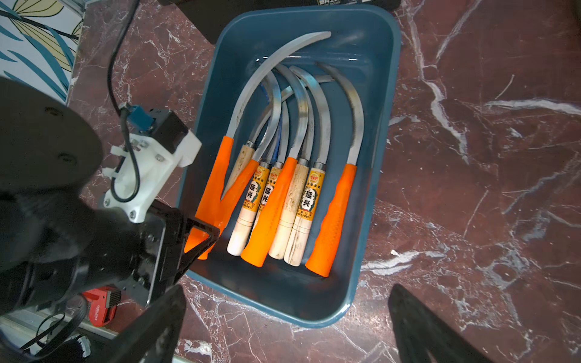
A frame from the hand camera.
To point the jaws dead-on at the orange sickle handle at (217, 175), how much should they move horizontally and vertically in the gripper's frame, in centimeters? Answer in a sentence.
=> To line the gripper up with the orange sickle handle at (217, 175) in its own frame, it should move 9.7 centimeters to the left and 3.6 centimeters down.
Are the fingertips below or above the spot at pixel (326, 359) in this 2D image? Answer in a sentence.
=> In the 2D image, the fingertips are above the spot at pixel (326, 359).
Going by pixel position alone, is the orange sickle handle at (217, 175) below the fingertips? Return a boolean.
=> False.
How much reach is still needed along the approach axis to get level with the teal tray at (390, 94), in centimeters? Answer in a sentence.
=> For the fingertips to be even with the teal tray at (390, 94), the arm must advance 17.6 centimeters.
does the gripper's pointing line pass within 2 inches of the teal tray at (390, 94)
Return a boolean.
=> false
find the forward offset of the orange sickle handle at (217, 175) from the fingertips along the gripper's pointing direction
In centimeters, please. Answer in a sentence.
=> To be level with the orange sickle handle at (217, 175), the gripper must still advance 19.3 centimeters.
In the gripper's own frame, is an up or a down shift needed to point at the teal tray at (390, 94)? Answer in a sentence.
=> In the tool frame, the vertical direction toward the teal tray at (390, 94) is up.
